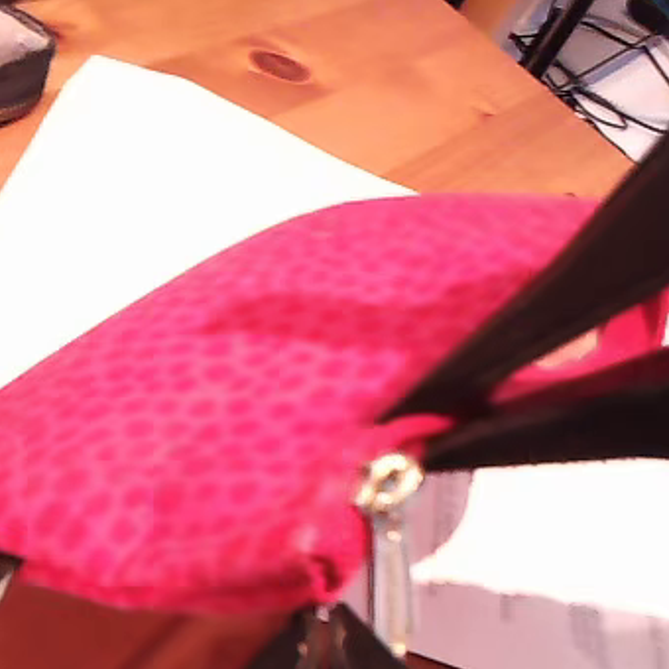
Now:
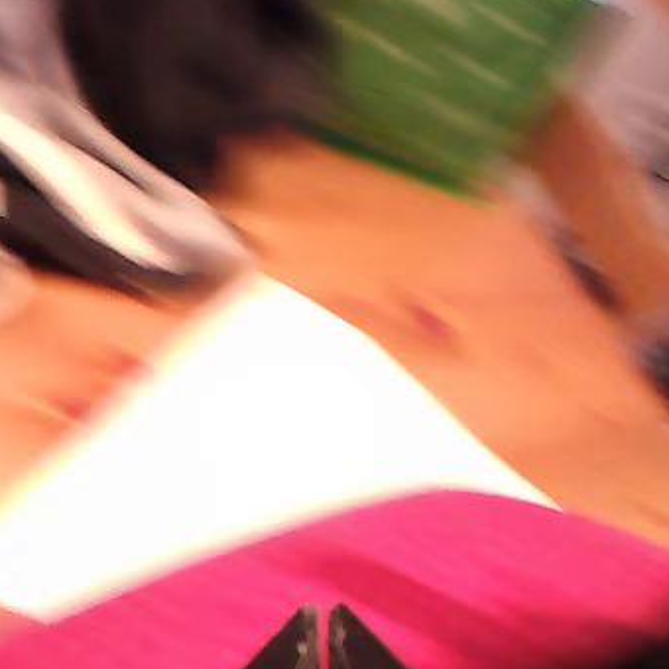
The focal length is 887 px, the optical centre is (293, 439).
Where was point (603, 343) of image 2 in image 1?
[452, 34]
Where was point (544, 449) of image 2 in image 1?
[425, 160]
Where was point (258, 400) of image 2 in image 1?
[113, 196]
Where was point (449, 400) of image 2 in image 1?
[314, 138]
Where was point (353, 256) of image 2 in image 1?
[162, 14]
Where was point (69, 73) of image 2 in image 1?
out of view
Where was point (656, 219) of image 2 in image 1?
out of view
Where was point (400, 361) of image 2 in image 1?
[250, 112]
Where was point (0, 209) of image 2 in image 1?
out of view
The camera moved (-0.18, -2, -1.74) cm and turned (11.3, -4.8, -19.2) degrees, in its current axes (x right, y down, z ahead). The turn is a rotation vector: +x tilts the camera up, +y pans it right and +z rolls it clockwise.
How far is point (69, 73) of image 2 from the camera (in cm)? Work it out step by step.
In image 1: out of view, so can't triangulate
Depth ≈ 35.9 cm
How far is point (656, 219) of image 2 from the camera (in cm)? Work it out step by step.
In image 1: out of view, so can't triangulate
Depth ≈ 62.1 cm
